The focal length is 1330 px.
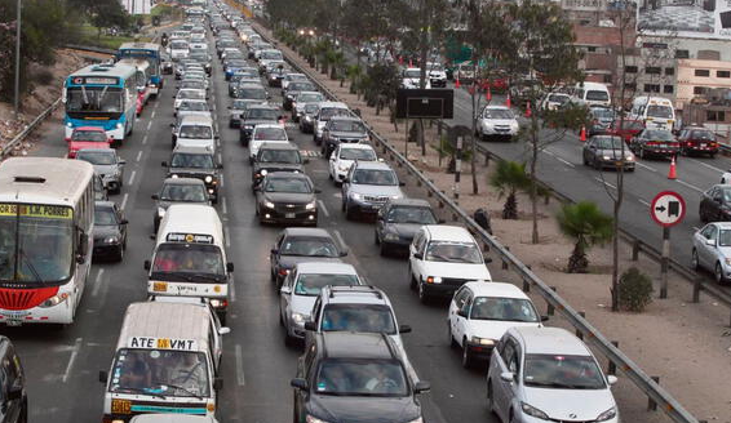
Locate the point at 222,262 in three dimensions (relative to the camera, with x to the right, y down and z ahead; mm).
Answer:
(-2852, 1019, 26653)

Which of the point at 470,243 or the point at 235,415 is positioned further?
the point at 470,243

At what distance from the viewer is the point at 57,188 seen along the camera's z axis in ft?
83.9

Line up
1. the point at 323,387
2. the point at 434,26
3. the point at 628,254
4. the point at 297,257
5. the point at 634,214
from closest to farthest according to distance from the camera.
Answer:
1. the point at 323,387
2. the point at 297,257
3. the point at 628,254
4. the point at 634,214
5. the point at 434,26

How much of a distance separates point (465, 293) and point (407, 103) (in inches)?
1240

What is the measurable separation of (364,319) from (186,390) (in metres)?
5.29

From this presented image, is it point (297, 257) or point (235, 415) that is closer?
point (235, 415)

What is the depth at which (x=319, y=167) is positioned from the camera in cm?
5374

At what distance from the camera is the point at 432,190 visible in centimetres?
4442

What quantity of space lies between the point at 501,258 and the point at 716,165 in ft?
97.3

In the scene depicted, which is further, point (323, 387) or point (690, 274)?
point (690, 274)

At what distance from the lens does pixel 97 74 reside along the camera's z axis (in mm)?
54576

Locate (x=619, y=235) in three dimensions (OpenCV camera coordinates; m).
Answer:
(7.46, 0.70, 39.29)

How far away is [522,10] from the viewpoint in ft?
149

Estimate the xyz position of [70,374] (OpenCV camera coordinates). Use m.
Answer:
(-5.05, 2.79, 22.79)

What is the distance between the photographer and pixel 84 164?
29.8 m

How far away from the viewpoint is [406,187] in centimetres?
4886

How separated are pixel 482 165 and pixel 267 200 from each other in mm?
19845

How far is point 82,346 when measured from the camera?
2496cm

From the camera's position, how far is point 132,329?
18961 mm

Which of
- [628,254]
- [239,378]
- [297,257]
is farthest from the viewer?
[628,254]

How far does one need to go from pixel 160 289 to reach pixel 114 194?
745 inches

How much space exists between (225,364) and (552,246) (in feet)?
56.0
